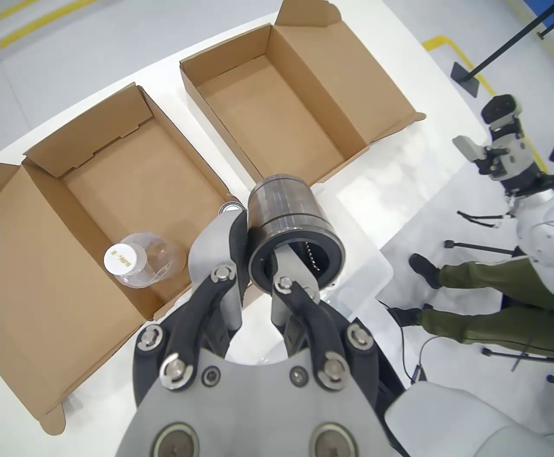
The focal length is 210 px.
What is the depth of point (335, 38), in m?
0.48
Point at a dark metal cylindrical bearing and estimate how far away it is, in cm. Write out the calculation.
Location: (285, 213)
Edges: (248, 234), (334, 233)
Size in the image = √((334 − 248)² + (234 − 233)²) = 86 px
Real size ≈ 4.9 cm
Distance from the camera = focal length × real size ÷ size in the image = 210 × 4.9 ÷ 86 = 12.0 cm
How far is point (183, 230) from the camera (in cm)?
37.4
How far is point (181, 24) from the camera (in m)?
1.34
